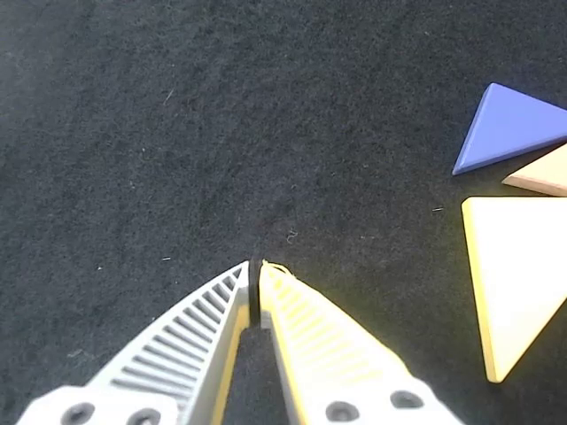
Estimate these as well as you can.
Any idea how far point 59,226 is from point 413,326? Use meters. 0.143 m
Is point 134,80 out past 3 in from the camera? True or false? true
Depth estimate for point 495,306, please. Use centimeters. 13.9 cm
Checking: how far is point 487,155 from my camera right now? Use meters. 0.163 m
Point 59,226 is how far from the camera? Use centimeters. 16.3 cm
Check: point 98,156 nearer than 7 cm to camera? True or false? false
